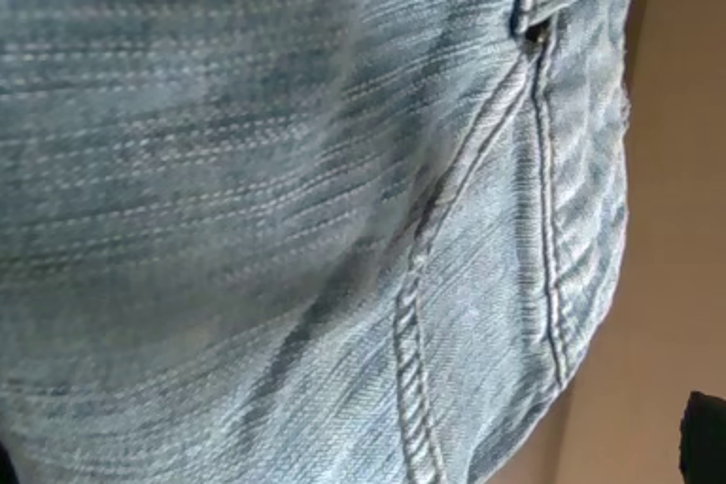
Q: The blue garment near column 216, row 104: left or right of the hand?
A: left
